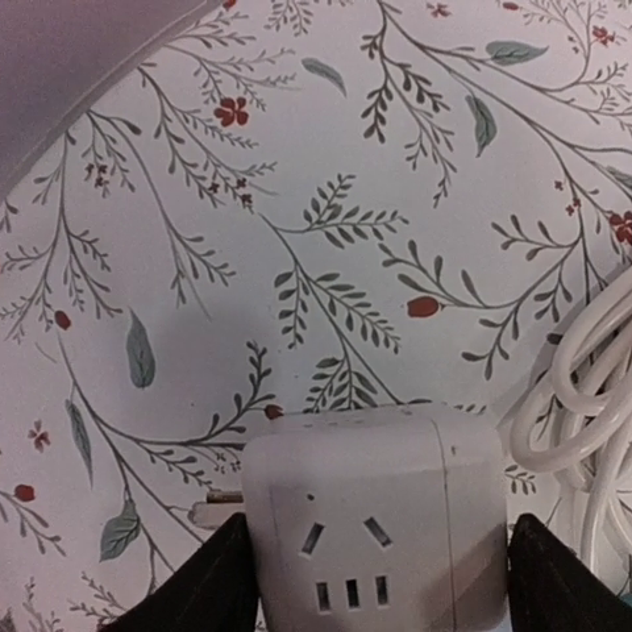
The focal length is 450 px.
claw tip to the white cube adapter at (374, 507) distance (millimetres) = 19
